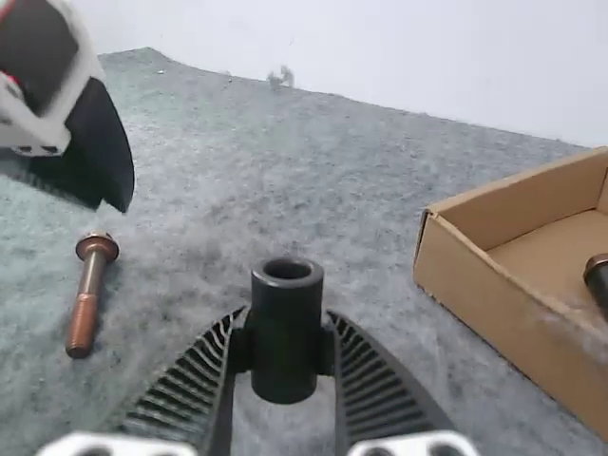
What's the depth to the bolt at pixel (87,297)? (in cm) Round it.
19

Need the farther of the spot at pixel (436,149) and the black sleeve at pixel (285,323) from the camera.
spot at pixel (436,149)

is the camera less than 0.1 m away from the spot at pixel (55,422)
no

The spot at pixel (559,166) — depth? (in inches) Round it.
9

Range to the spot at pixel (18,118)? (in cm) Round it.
12

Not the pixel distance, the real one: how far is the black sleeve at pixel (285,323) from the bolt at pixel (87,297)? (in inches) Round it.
5

